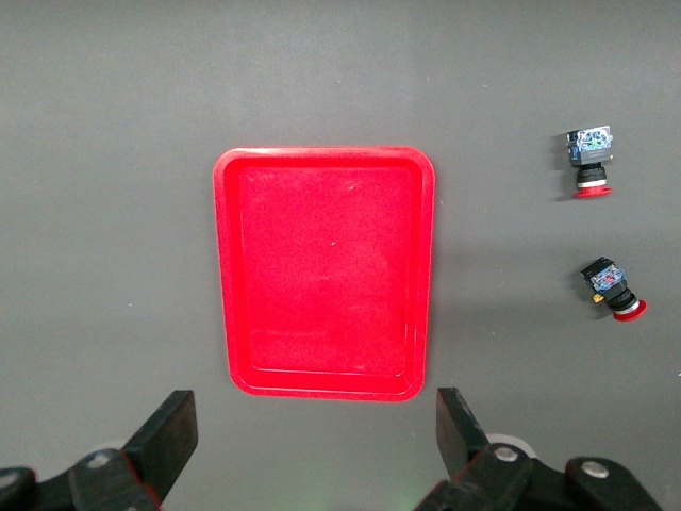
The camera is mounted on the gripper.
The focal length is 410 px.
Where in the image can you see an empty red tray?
(325, 272)
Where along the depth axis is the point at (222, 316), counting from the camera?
22.6 inches
